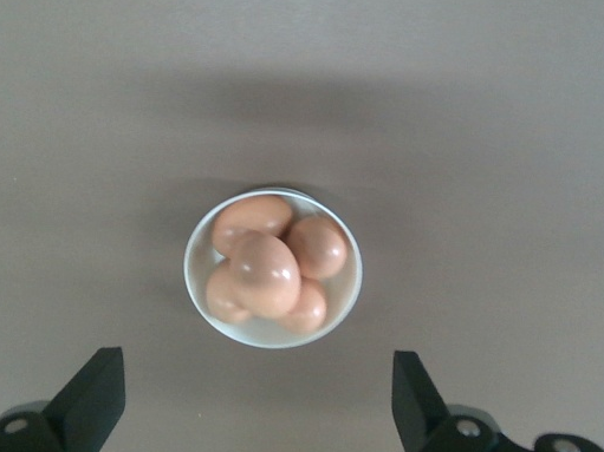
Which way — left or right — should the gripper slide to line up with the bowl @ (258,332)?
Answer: left
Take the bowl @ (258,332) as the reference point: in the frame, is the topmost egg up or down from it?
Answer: up
